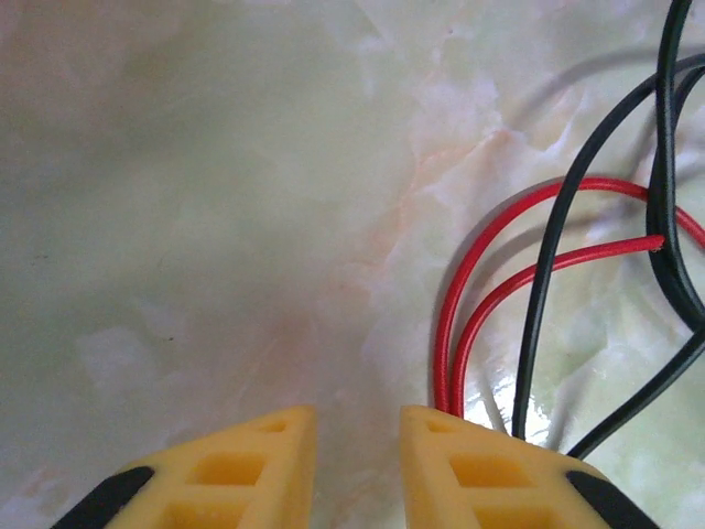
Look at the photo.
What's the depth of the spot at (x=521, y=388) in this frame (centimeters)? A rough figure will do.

approx. 11 cm

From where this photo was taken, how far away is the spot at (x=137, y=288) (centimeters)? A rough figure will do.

approx. 10 cm

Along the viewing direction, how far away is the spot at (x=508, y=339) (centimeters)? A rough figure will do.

approx. 11 cm

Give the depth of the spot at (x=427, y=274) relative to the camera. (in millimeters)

approx. 105 mm

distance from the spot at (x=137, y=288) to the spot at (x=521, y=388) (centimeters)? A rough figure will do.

approx. 9 cm

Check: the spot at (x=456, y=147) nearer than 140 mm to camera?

yes

